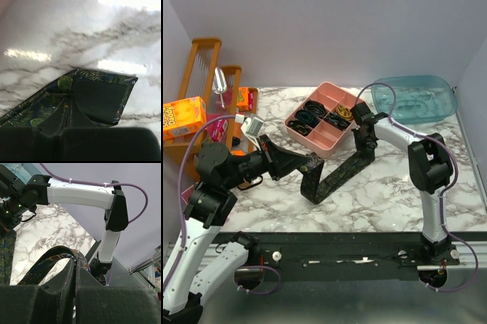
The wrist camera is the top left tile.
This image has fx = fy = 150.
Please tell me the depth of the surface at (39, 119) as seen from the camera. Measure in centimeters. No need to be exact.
16

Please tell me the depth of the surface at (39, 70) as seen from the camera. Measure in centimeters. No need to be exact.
14

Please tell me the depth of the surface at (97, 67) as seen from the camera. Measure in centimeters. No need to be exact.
14

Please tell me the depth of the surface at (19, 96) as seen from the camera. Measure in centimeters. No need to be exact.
15

